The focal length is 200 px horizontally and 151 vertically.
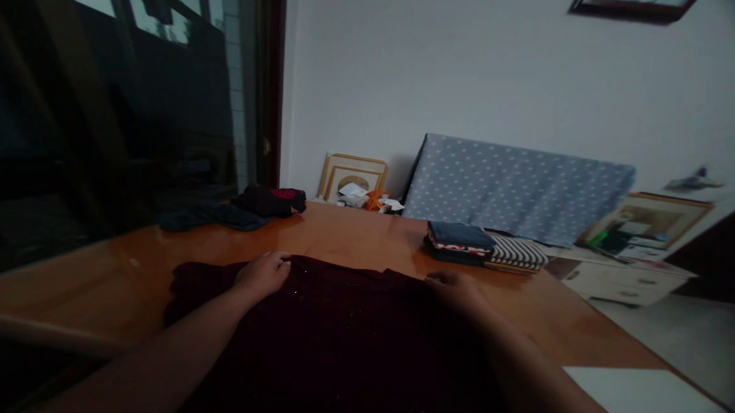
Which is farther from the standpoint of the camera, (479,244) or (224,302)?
(479,244)

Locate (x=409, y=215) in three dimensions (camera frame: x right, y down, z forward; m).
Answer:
(0.304, 0.086, 1.500)

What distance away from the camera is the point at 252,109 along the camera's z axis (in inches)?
47.91

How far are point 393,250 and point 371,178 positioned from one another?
1.052 m

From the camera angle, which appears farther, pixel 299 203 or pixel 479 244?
pixel 299 203

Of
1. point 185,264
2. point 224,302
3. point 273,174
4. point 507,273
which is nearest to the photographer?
point 224,302

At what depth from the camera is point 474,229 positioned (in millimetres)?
653

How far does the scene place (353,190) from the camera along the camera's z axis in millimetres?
1576

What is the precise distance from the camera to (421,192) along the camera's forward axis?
1449 millimetres

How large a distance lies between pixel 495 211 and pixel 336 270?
4.819ft

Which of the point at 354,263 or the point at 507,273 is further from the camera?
the point at 507,273

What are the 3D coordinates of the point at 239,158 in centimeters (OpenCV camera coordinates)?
(-88.6, -44.1, 140.5)

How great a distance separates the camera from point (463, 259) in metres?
0.604

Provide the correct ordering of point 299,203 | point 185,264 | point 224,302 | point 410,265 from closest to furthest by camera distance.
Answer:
point 224,302, point 185,264, point 410,265, point 299,203

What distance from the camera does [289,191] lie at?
778 mm

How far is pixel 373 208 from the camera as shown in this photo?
4.642 ft

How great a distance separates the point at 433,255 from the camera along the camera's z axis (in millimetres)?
631

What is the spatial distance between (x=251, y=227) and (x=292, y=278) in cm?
29.7

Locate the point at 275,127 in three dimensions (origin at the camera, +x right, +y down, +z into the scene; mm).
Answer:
(-570, -648, 1281)

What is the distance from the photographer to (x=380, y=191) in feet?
5.170

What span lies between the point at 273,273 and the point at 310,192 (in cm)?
145.9

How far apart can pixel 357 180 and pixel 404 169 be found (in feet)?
1.174

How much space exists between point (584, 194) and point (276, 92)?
2.126 m
